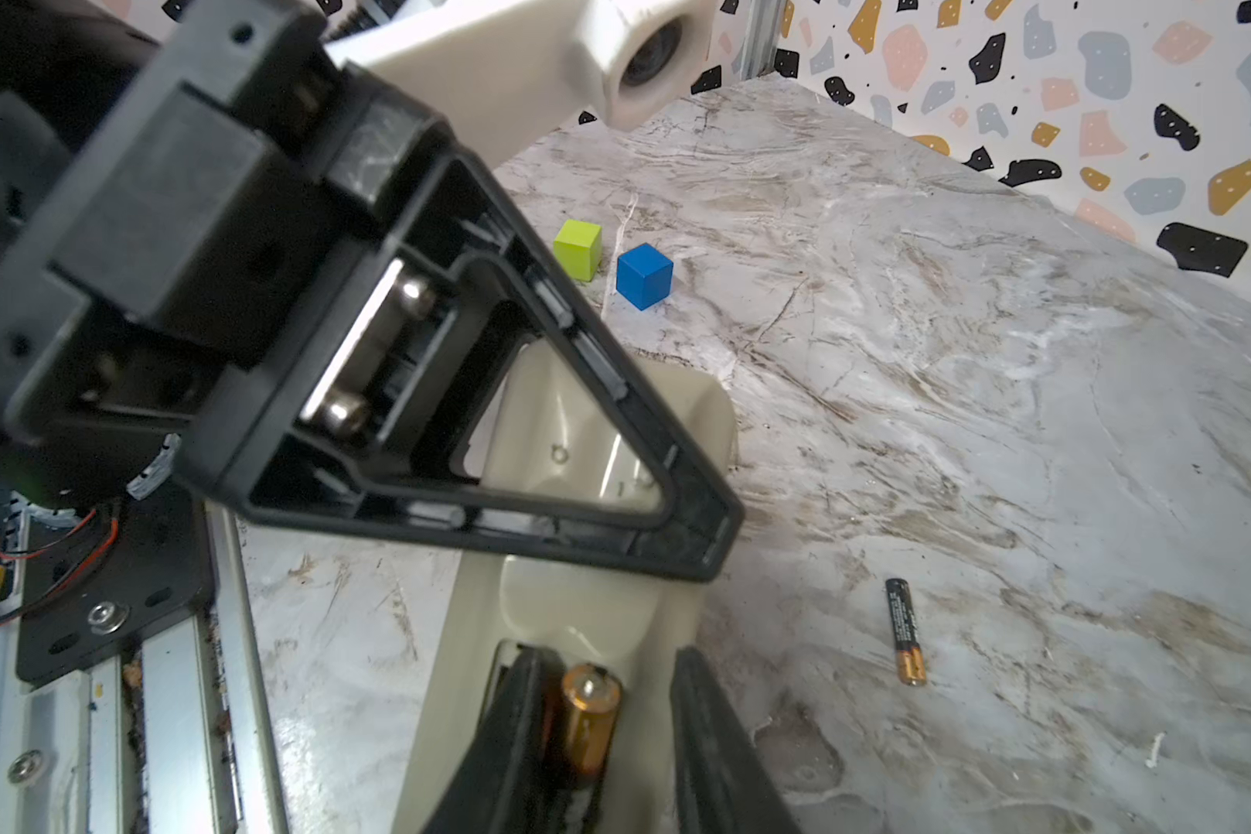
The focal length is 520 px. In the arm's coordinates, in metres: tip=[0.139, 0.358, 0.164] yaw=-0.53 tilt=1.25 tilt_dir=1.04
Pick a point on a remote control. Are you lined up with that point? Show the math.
Remote control: at (585, 610)
Spot straight below the gripper: (603, 675)
Error right in the picture ≈ -0.004 m
Error up in the picture ≈ 0.008 m
Picture right, in the arm's axes = (cos(yaw), sin(yaw)) = (cos(-0.53), sin(-0.53)) = (0.863, -0.506)
Picture up, in the arm's axes = (-sin(yaw), cos(yaw)) = (0.506, 0.863)
Move = error right * picture right + error up * picture up = -0.004 * (0.863, -0.506) + 0.008 * (0.506, 0.863) = (0.001, 0.009) m
New position = tip + move = (0.139, 0.358) + (0.001, 0.009) = (0.140, 0.367) m
Length of the move = sqrt(0.001^2 + 0.009^2) = 0.009 m
Lined up (within 0.02 m)? 0.009 < 0.02, so yes
